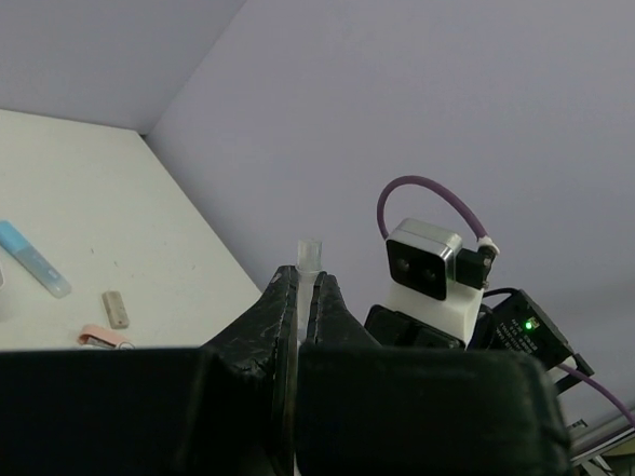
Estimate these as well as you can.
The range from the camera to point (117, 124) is 87.3 cm.
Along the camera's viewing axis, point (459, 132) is 70.4 cm out.
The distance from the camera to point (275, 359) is 7.6 cm.
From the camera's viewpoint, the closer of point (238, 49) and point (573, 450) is point (573, 450).
